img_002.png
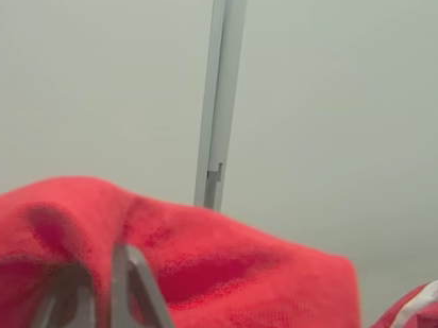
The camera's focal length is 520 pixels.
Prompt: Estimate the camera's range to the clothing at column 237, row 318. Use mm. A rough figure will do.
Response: about 88 millimetres

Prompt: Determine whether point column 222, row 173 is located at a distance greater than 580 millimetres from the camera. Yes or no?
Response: yes

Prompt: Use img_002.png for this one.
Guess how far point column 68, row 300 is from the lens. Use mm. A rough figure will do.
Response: about 81 millimetres

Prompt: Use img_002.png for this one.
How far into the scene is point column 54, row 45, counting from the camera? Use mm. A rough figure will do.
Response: about 714 millimetres

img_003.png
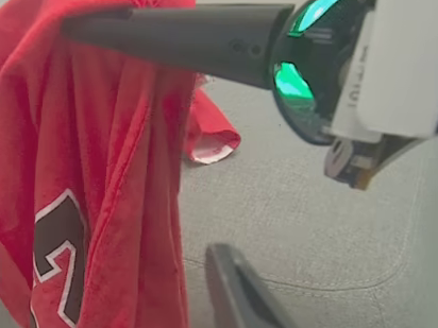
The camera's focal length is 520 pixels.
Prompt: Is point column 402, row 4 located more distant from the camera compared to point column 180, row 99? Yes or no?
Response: no

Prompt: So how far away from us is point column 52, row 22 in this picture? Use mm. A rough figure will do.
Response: about 186 millimetres

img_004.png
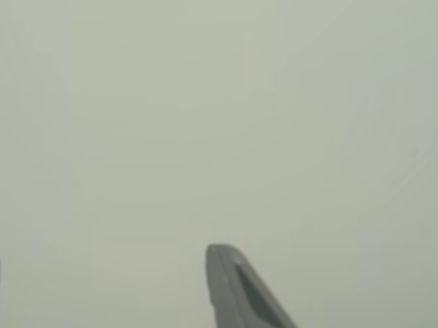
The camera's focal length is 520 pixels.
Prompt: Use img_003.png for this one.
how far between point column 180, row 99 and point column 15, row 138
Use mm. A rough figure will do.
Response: about 69 millimetres

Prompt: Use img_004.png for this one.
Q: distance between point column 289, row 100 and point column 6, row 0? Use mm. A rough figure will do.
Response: about 383 millimetres

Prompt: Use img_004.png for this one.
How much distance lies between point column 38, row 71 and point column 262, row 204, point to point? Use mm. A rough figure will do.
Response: about 355 millimetres

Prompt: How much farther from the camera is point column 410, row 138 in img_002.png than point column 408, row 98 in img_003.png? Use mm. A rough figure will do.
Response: 1219 millimetres

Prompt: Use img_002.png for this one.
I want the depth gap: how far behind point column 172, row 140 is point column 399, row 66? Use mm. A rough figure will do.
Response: about 361 millimetres

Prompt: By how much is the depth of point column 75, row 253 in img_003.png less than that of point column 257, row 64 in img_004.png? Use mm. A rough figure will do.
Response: 504 millimetres

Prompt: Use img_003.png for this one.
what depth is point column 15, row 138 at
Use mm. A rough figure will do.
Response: about 203 millimetres

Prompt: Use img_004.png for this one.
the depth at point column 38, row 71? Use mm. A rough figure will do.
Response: about 643 millimetres

